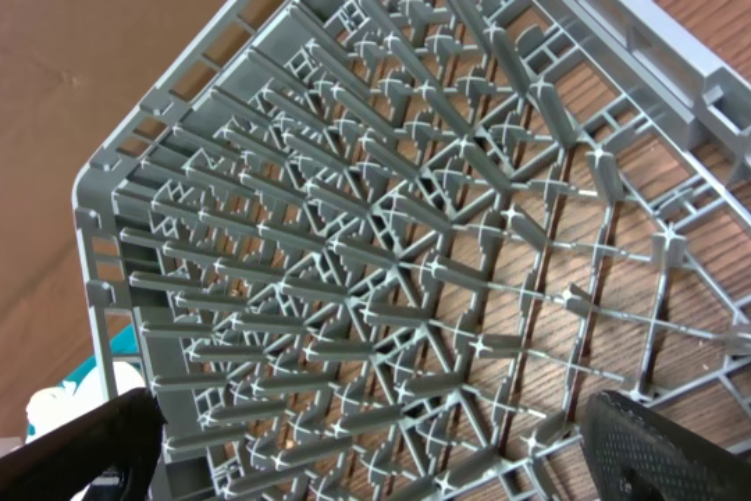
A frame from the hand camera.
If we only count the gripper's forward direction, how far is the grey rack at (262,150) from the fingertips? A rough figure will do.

around 38cm

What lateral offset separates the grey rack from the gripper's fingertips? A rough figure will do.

left 11cm

